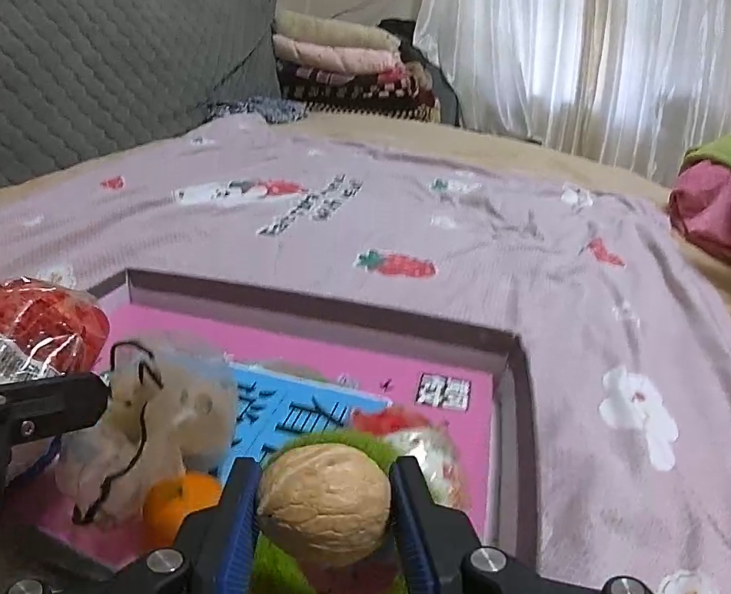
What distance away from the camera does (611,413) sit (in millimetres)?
269

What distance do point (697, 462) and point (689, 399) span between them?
7.3 cm

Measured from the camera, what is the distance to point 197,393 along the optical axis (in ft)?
0.55

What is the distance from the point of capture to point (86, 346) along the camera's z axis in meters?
0.15

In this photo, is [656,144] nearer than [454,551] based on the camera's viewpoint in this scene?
No

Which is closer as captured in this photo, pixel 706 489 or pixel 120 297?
pixel 706 489

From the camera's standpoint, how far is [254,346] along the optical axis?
0.30 meters

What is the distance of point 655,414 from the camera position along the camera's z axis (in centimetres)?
27.1

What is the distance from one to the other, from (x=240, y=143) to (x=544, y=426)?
0.82 meters

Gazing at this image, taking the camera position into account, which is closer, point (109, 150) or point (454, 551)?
point (454, 551)

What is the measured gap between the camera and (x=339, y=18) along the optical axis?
243.3cm

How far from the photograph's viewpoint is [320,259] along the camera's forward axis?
447 millimetres

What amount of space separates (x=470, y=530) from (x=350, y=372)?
206mm

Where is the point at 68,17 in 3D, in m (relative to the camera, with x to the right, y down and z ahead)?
(-0.618, -0.637, 0.743)

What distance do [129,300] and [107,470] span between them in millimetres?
234

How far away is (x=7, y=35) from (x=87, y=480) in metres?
0.94

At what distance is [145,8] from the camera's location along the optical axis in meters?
0.98

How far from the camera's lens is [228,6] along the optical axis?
4.469 ft

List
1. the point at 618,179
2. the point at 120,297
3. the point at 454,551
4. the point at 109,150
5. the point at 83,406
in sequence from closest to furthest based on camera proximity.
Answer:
the point at 454,551, the point at 83,406, the point at 120,297, the point at 109,150, the point at 618,179

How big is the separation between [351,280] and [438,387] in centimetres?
16.2

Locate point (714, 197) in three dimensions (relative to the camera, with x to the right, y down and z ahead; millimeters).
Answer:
(654, -206, 693)

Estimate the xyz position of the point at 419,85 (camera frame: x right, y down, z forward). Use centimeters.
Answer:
(24.5, -92.5, 191.0)

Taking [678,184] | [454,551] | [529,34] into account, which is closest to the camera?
[454,551]
